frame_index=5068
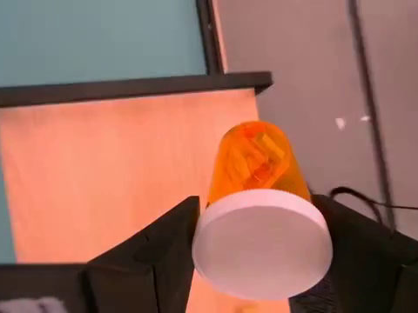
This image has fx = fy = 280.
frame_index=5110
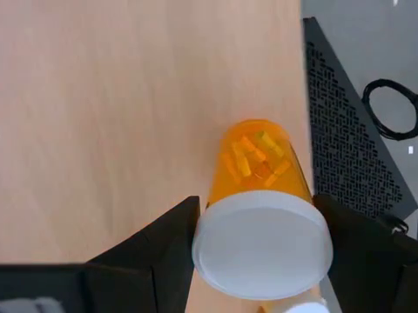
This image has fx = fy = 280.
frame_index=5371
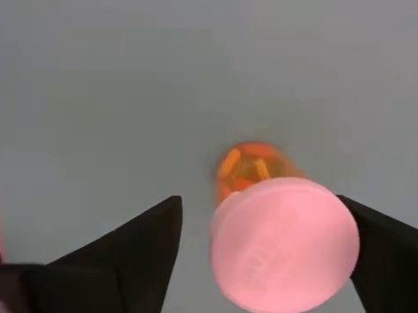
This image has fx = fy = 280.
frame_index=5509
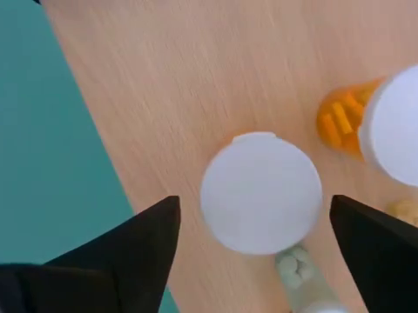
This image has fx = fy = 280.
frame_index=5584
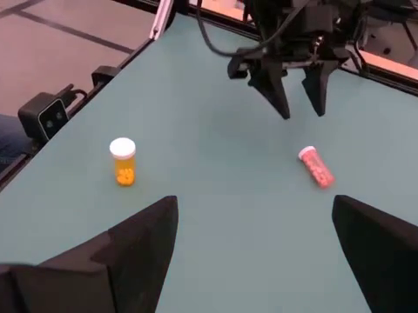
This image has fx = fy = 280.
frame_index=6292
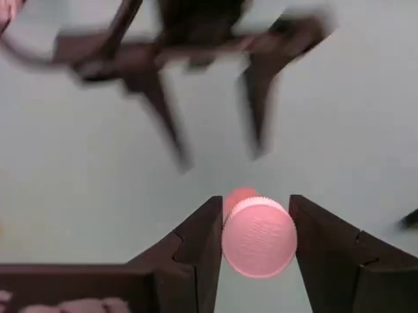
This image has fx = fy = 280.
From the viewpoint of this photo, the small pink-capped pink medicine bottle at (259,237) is 9 cm away.
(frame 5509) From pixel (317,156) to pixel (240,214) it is 9 cm.
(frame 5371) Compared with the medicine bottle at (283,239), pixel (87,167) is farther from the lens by 6 cm.
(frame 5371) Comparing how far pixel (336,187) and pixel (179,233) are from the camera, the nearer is pixel (179,233).
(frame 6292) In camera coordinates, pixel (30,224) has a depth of 28 cm.
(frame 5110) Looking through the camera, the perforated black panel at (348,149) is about 64 cm away.
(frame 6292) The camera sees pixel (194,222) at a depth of 8 cm.
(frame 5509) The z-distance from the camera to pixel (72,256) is 6 cm.
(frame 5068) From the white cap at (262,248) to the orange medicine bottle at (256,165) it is 3 cm.
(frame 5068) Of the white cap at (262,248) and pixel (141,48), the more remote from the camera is pixel (141,48).
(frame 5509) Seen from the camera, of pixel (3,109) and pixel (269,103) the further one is pixel (3,109).
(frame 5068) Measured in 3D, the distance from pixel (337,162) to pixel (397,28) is 96 cm.
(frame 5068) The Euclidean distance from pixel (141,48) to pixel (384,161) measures 159 cm.
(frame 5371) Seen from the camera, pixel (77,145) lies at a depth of 14 cm.
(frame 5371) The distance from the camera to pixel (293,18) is 12 cm.
